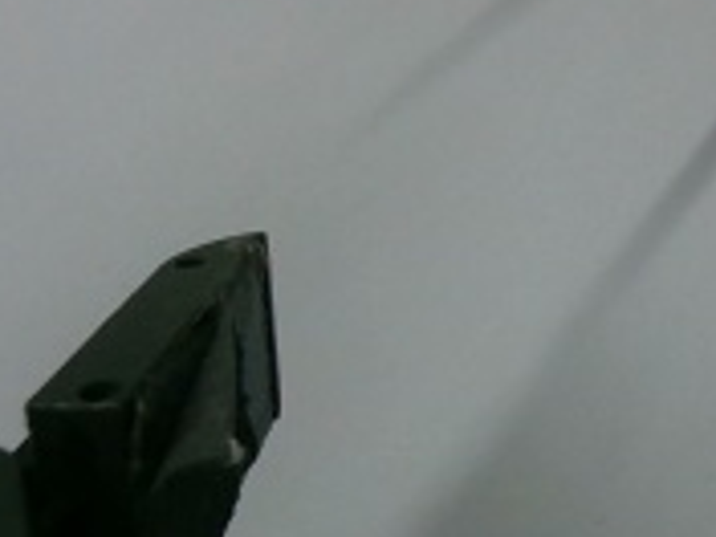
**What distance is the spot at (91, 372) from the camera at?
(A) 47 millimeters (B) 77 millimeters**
B

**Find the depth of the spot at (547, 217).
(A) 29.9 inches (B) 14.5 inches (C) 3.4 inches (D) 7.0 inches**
D

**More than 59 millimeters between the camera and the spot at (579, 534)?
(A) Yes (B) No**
A

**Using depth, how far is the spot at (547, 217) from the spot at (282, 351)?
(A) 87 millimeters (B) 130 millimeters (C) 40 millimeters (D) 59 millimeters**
D

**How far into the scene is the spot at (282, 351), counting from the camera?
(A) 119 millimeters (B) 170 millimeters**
B

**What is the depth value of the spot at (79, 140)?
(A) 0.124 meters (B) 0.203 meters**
B

